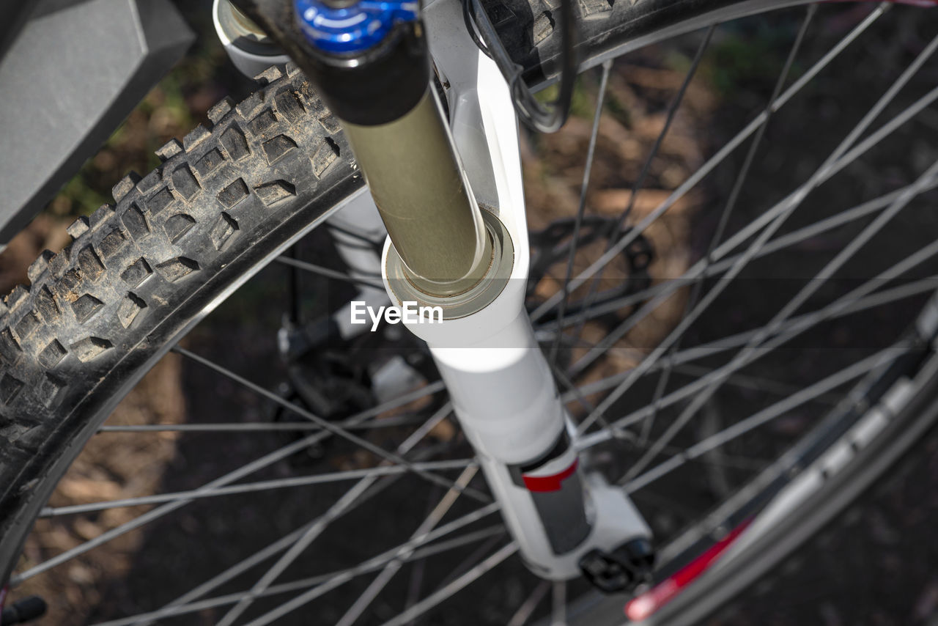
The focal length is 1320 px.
1. What's the additional depth of the bicycle spoke @ 248,489 compared with the spot at pixel 100,239?
0.129 m
2. From the red sticker on fork @ 549,479, how far is the bicycle spoke @ 248,489?
0.141 m
3. Along the viewing direction, how far away is the red sticker on fork @ 549,479?
0.598 m
4. What is the distance between the camera and the spot at pixel 95,287?
0.490 m
